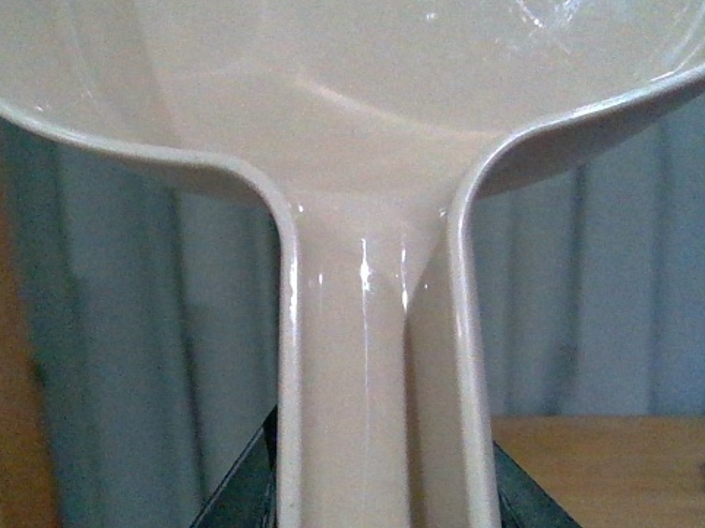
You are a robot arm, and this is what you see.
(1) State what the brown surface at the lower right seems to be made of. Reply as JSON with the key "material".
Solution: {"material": "wood or a wood-like finish"}
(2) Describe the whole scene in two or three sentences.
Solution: A glossy, pale beige object with a wide, flared upper part and a narrow, channel-shaped stem fills much of the view, with dark parts partly visible on either side of its lower end. Behind it, out of focus, hang grey-blue folds that look like a curtain. Brown, wood-like surfaces show at the left edge and lower right.
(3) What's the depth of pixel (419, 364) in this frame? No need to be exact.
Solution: about 9 centimeters
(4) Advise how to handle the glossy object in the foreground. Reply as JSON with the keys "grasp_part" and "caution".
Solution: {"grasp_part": "the narrow, channel-shaped stem", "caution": "the surface looks smooth and may be slippery, so hold it firmly without squeezing too hard"}
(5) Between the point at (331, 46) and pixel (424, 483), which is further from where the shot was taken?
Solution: the point at (331, 46)
